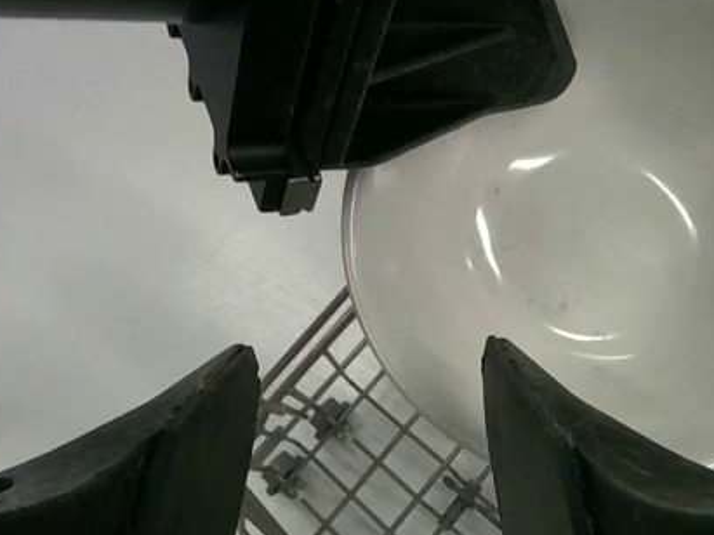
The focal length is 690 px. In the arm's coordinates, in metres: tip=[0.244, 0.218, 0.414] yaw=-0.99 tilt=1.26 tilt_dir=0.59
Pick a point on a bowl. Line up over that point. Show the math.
Bowl: pixel (678, 230)
Going straight down, the gripper lands at: (374, 367)
Offset right in the image ≈ 0.081 m
Offset up in the image ≈ 0.038 m
Image right, in the arm's axes = (cos(yaw), sin(yaw)) = (cos(-0.99), sin(-0.99)) = (0.549, -0.836)
Image up, in the arm's axes = (-sin(yaw), cos(yaw)) = (0.836, 0.549)
Move = offset right × image right + offset up × image up = 0.081 × (0.549, -0.836) + 0.038 × (0.836, 0.549) = (0.076, -0.047) m
Target = tip + move = (0.244, 0.218) + (0.076, -0.047) = (0.320, 0.171) m
Distance to move = √(0.076² + (-0.047)²) = 0.089 m
Lined up before moving (within 0.02 m)? 0.089 ≥ 0.02, so no
